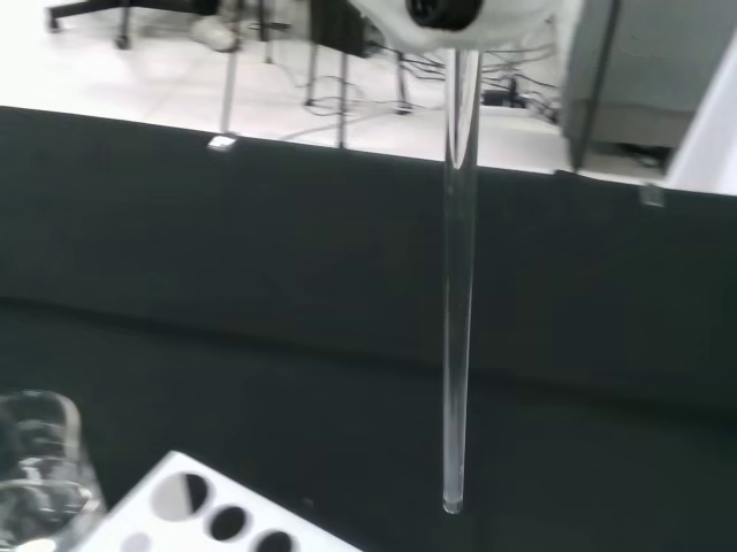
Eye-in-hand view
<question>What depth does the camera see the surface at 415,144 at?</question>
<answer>236.3cm</answer>
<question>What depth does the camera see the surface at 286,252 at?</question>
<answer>68.0cm</answer>
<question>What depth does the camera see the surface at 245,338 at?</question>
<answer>58.6cm</answer>
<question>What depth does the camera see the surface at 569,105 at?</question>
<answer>225.6cm</answer>
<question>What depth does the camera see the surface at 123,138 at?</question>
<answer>83.9cm</answer>
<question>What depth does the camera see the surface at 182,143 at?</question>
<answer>83.5cm</answer>
